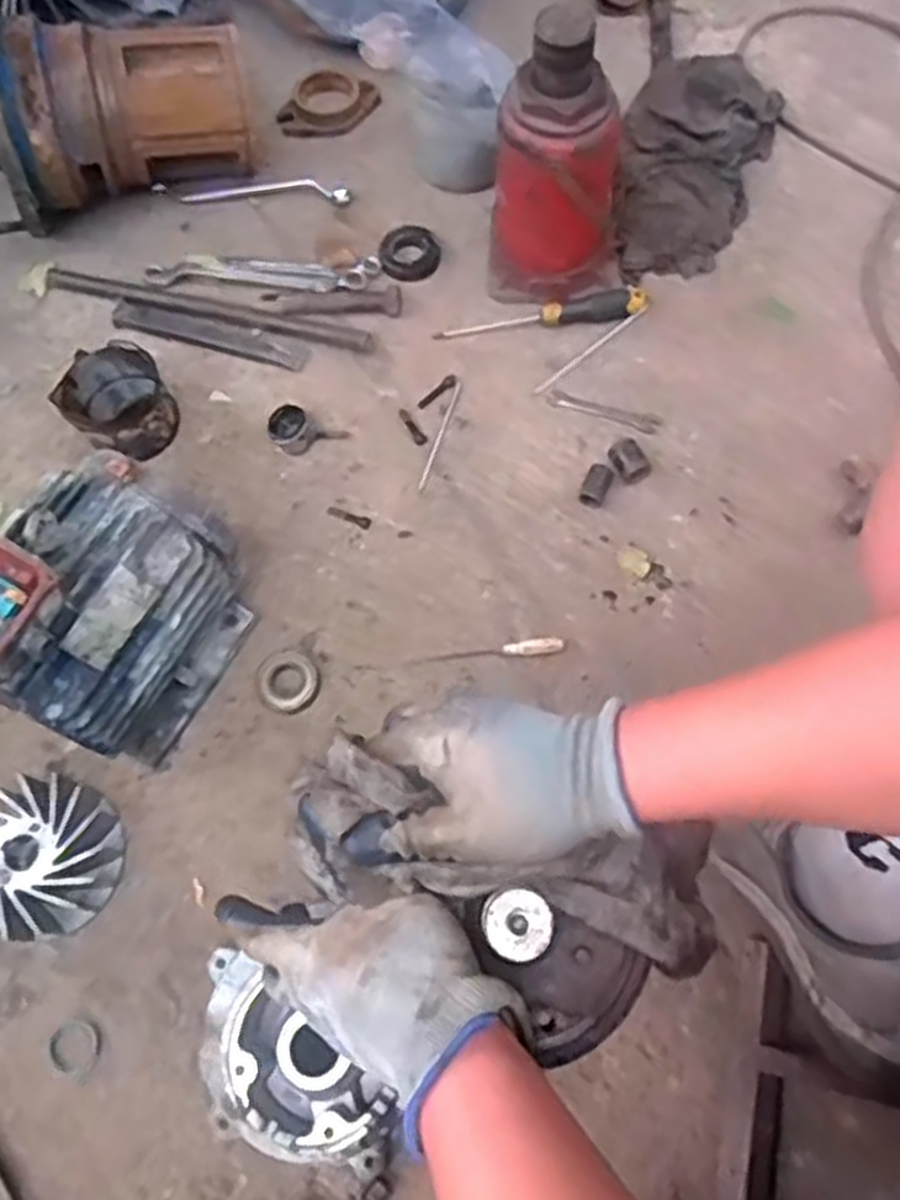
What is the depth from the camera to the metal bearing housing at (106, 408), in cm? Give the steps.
Edges: (73, 356), (172, 442)
Physical size parallel to the image plane ≈ 13.6 cm
Apparent size = √((172 − 73)² + (442 − 356)²) = 131 px
Focal length ≈ 920 px
Distance from the camera = focal length × physical size / apparent size = 920 × 13.6 / 131 = 95.5 cm
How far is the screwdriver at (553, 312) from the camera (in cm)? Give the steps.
Edges: (434, 339), (648, 297)
Physical size parallel to the image plane ≈ 23.7 cm
Apparent size = √((648 − 434)² + (339 − 297)²) = 218 px
Distance from the camera = focal length × physical size / apparent size = 920 × 23.7 / 218 = 100.0 cm
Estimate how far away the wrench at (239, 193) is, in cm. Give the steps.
Edges: (151, 188), (352, 193)
Physical size parallel to the image plane ≈ 23.9 cm
Apparent size = √((352 − 151)² + (193 − 188)²) = 201 px
Distance from the camera = focal length × physical size / apparent size = 920 × 23.9 / 201 = 109.4 cm
